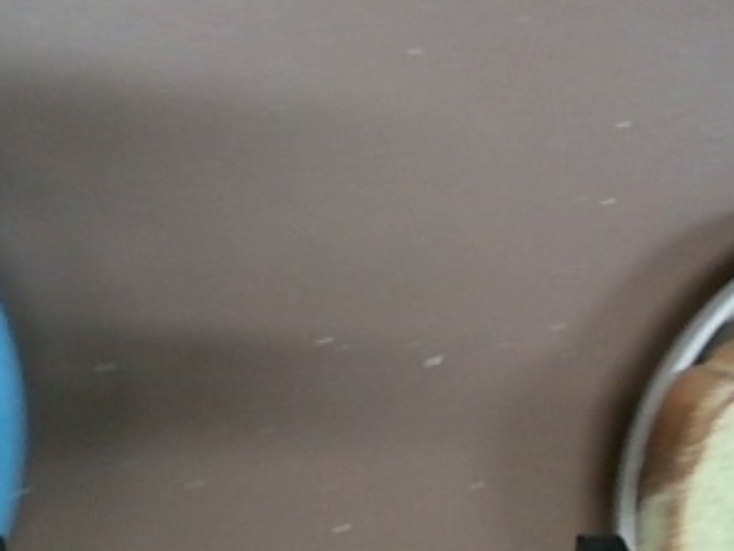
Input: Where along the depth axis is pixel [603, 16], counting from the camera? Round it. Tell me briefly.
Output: Roughly 31 centimetres from the viewpoint.
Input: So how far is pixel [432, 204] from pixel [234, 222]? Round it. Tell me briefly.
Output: About 7 centimetres.
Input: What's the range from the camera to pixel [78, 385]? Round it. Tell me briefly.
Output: Roughly 28 centimetres from the viewpoint.
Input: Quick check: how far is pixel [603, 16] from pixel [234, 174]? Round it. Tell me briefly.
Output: Close to 13 centimetres.
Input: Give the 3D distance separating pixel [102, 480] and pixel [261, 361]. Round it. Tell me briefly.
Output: approx 6 centimetres
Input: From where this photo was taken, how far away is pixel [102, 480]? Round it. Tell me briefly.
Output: 30 centimetres or so.
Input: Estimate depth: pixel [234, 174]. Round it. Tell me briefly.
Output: Roughly 28 centimetres from the viewpoint.
